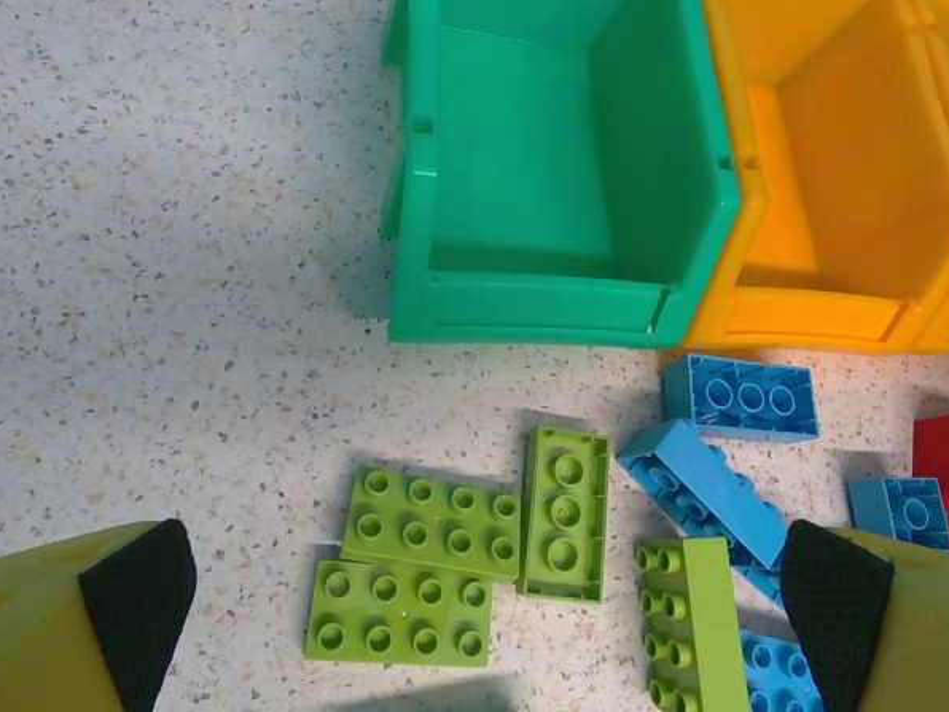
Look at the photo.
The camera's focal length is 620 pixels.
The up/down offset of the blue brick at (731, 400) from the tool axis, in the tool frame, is 7 cm down.
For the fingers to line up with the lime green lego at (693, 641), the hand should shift 7 cm to the right.
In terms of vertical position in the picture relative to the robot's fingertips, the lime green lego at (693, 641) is further down.
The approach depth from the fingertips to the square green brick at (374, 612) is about 8 cm.
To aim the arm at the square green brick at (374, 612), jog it 4 cm to the left and 11 cm down.
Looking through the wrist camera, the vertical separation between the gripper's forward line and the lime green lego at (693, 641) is 13 cm down.
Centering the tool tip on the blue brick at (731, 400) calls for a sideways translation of 10 cm to the right.
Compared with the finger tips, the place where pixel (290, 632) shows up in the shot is lower.
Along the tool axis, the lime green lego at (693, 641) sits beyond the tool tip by 8 cm.
